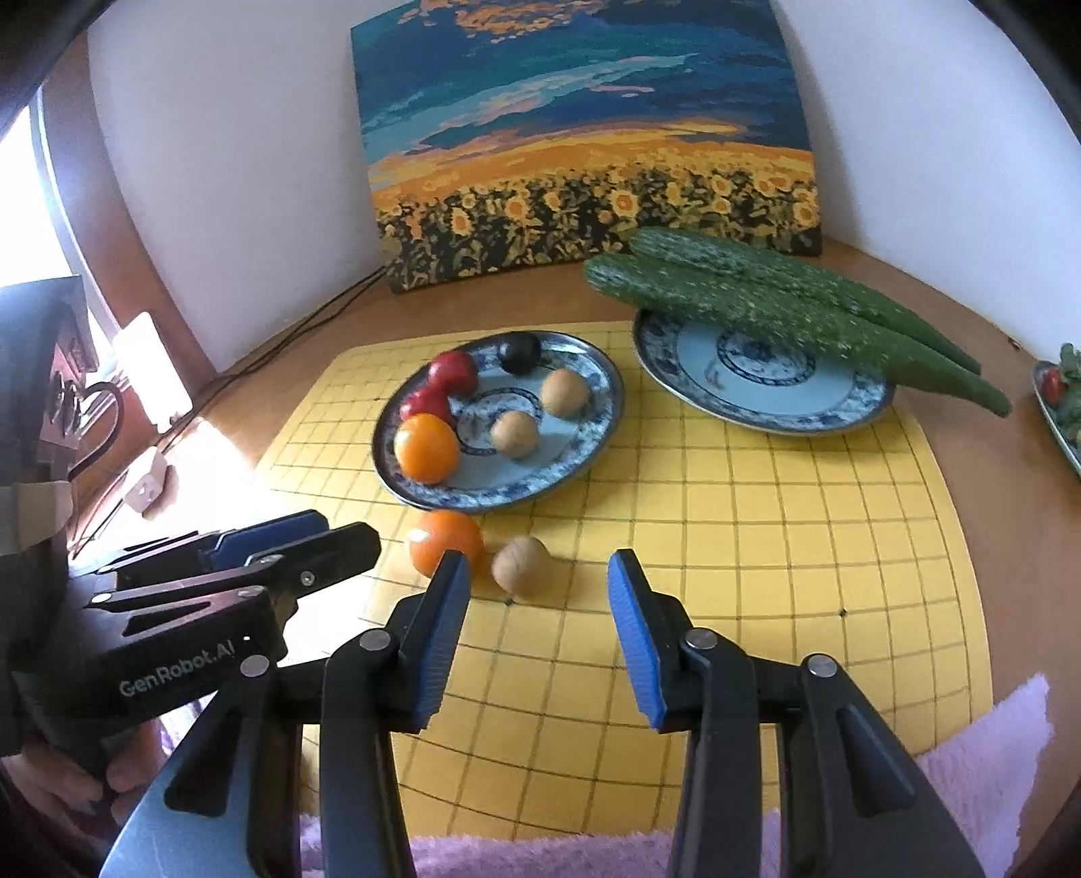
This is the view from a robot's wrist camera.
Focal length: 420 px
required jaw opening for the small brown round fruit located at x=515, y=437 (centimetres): 2.3
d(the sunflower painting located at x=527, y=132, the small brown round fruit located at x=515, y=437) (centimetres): 34.3
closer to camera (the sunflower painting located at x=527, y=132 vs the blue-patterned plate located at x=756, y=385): blue-patterned plate
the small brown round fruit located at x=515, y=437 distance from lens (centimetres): 20.2
